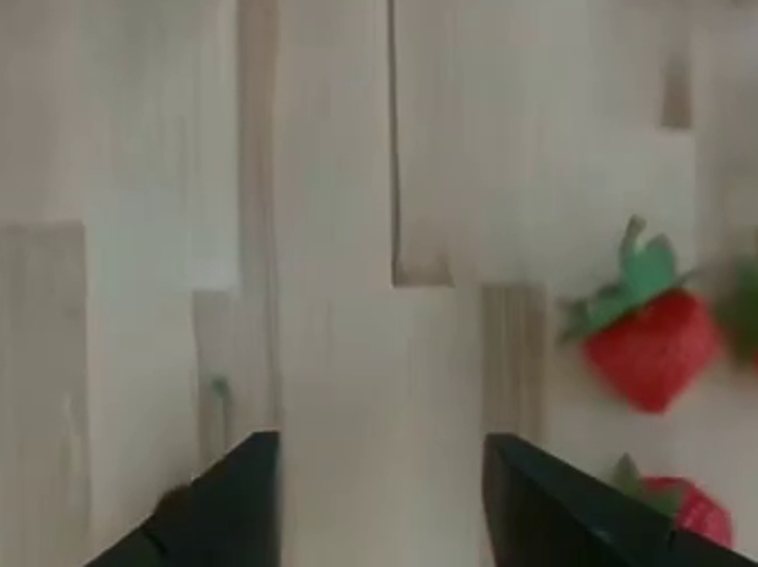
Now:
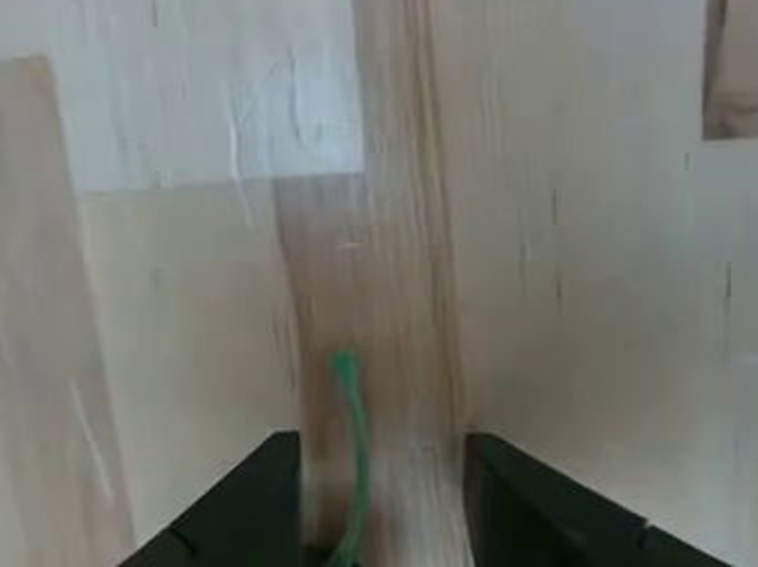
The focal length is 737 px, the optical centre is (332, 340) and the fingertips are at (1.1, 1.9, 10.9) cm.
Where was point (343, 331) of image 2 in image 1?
[221, 371]
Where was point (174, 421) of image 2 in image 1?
[123, 422]
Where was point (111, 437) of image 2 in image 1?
[85, 432]
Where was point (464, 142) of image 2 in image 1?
[285, 280]
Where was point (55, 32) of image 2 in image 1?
[89, 206]
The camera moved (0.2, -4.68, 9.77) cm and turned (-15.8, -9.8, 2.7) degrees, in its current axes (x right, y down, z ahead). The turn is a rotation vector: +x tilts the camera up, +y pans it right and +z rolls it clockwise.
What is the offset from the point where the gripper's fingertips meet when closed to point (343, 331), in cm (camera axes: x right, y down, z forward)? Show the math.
In image 1: (221, 371)
Lens distortion: small
Without the rotation = (221, 371) rotated by (15.8, 9.8, -2.7) degrees = (344, 167)
Parallax in y = 167 − 331 = -164 px
Pixels from centre = 167 − 340 = -173 px
Depth = (focal length × move down − pixels from centre × move ahead) ÷ parallax = (737 × (-4.68) − (-173) × 9.77) ÷ (-164) = (-3449.16 − (-1690.21)) ÷ (-164) = -1758.95 ÷ (-164) = 10.7 cm
Right of the camera = (x − centre x) × depth ÷ focal length = (343 − 332) × 10.7 ÷ 737 = 0.2 cm
Down from the camera = (y − centre y) × depth ÷ focal length = (331 − 340) × 10.7 ÷ 737 = -0.1 cm
From the fingertips = (right, down, depth) − fingertips = (0.2, -0.1, 10.7) − (1.1, 1.9, 10.9) = (-0.9, -2.0, -0.2) cm
Between the fingers? no
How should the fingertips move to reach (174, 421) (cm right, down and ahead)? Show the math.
In image 1: (123, 422)
Lens distortion: small
Without the rotation = (123, 422) rotated by (15.8, 9.8, -2.7) degrees = (253, 224)
Parallax in y = 224 − 421 = -197 px
Pixels from centre = 224 − 340 = -116 px
Depth = (focal length × move down − pixels from centre × move ahead) ÷ parallax = (737 × (-4.68) − (-116) × 9.77) ÷ (-197) = (-3449.16 − (-1133.32)) ÷ (-197) = -2315.84 ÷ (-197) = 11.8 cm
Right of the camera = (x − centre x) × depth ÷ focal length = (174 − 332) × 11.8 ÷ 737 = -2.5 cm
Down from the camera = (y − centre y) × depth ÷ focal length = (421 − 340) × 11.8 ÷ 737 = 1.3 cm
From the fingertips = (right, down, depth) − fingertips = (-2.5, 1.3, 11.8) − (1.1, 1.9, 10.9) = (-3.6, -0.6, 0.9) cm
Between the fingers? maybe
